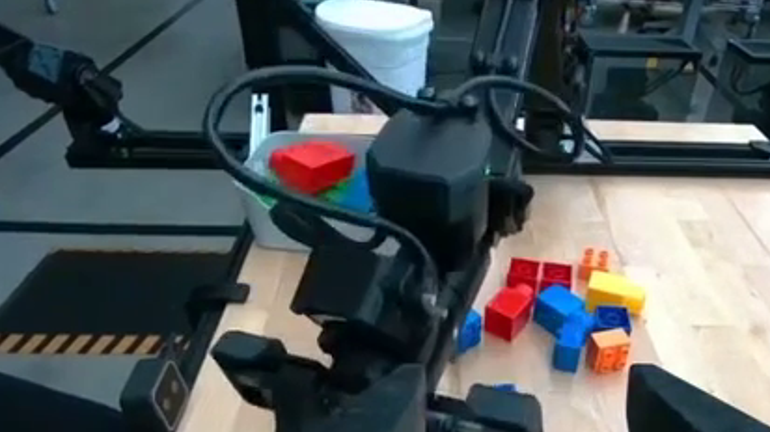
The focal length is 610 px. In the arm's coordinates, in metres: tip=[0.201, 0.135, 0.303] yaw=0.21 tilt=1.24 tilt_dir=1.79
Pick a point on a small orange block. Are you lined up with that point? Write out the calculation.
Small orange block: at (608, 347)
Spot straight below the gripper: below the image
Gap right in the image ≈ 0.103 m
Gap up in the image ≈ 0.305 m
Image right, in the arm's axes = (cos(yaw), sin(yaw)) = (cos(0.21), sin(0.21)) = (0.978, 0.208)
Image up, in the arm's axes = (-sin(yaw), cos(yaw)) = (-0.208, 0.978)
Move = gap right × image right + gap up × image up = 0.103 × (0.978, 0.208) + 0.305 × (-0.208, 0.978) = (0.037, 0.320) m
Goal = tip + move = (0.201, 0.135) + (0.037, 0.320) = (0.238, 0.455) m
Length of the move = √(0.037² + 0.320²) = 0.322 m
Lined up (within 0.02 m)? 0.322 ≥ 0.02, so no
